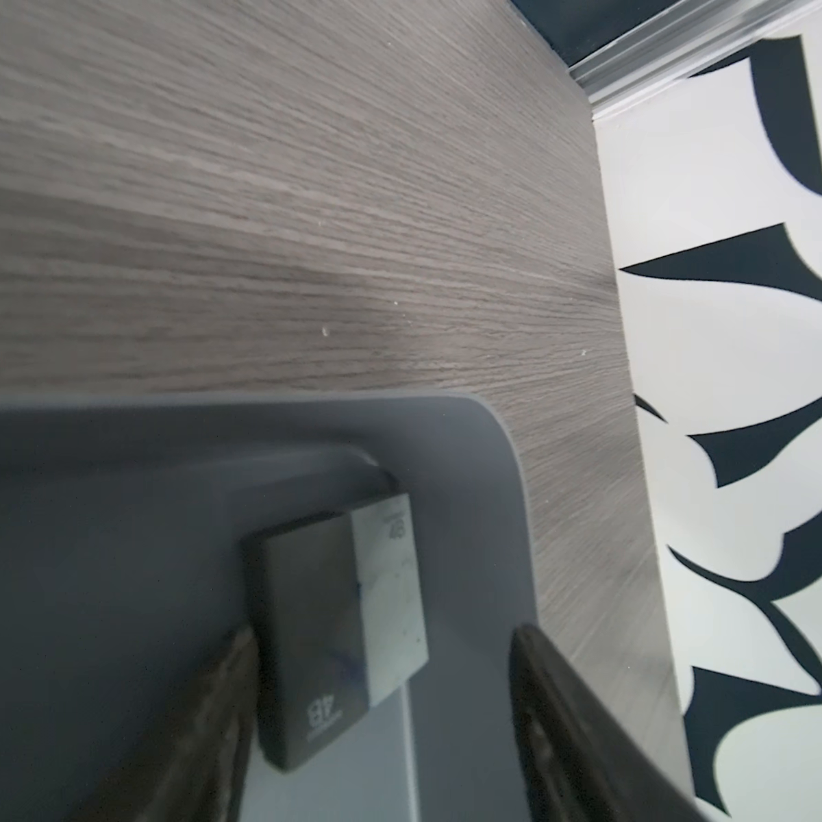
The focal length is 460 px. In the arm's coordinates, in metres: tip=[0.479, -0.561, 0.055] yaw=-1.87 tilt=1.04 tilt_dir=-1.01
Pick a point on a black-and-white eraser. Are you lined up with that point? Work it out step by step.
Black-and-white eraser: at (331, 627)
Spot straight below the gripper: (340, 646)
Error right in the picture ~ -0.002 m
Error up in the picture ~ 0.004 m
Picture right, in the arm's axes = (cos(yaw), sin(yaw)) = (cos(-1.87), sin(-1.87)) = (-0.295, -0.956)
Picture up, in the arm's axes = (-sin(yaw), cos(yaw)) = (0.956, -0.295)
Move = error right * picture right + error up * picture up = -0.002 * (-0.295, -0.956) + 0.004 * (0.956, -0.295) = (0.004, 0.001) m
New position = tip + move = (0.479, -0.561) + (0.004, 0.001) = (0.483, -0.560) m
Length of the move = sqrt(0.004**2 + 0.001**2) = 0.004 m
Lined up (within 0.02 m)? 0.004 < 0.02, so yes
